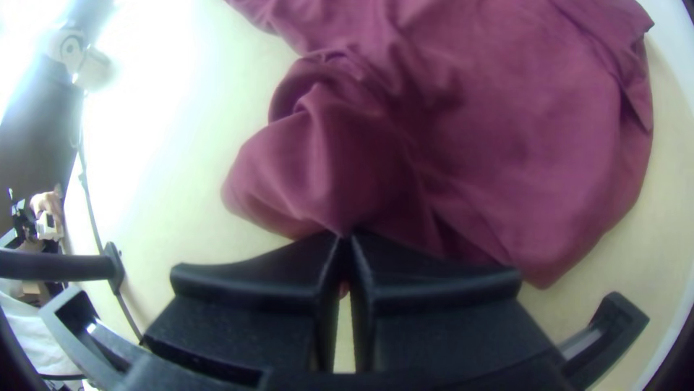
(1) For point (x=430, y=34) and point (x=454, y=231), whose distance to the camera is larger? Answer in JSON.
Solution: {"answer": "point (x=430, y=34)"}
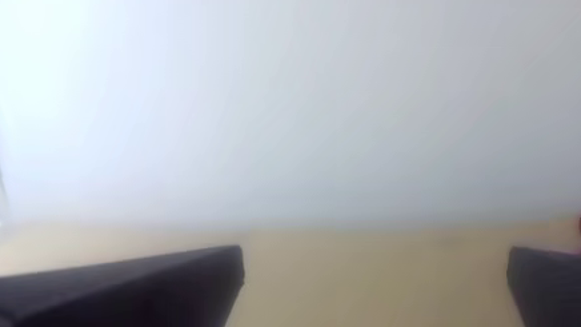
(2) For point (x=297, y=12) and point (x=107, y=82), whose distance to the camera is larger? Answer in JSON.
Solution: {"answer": "point (x=107, y=82)"}
